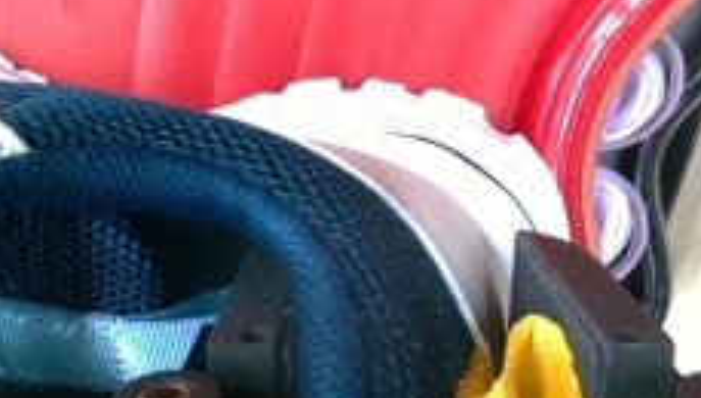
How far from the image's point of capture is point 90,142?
8.7cm

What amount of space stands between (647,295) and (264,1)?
0.268 metres

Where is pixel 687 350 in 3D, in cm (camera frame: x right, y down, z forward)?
(22.1, 9.9, 42.8)

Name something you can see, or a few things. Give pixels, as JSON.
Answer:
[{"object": "navy sneaker", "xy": [84, 231]}]

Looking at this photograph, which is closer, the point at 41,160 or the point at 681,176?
the point at 41,160

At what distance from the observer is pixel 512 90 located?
0.536 ft

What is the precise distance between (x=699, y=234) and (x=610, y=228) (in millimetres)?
133

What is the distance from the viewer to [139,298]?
0.099 m

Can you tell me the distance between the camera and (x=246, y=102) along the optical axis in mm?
162

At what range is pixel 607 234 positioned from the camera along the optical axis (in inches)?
12.99

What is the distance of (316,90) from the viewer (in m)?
0.164

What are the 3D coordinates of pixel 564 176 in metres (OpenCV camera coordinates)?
(0.051, -0.005, 0.160)

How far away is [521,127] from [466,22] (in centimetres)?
2.8

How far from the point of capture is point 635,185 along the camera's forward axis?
33.4 centimetres

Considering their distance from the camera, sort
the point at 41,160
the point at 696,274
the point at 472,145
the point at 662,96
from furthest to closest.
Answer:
the point at 696,274 > the point at 662,96 > the point at 472,145 > the point at 41,160

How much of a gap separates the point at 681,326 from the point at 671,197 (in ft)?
0.278

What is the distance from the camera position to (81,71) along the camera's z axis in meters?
0.160

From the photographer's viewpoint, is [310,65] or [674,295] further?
[674,295]
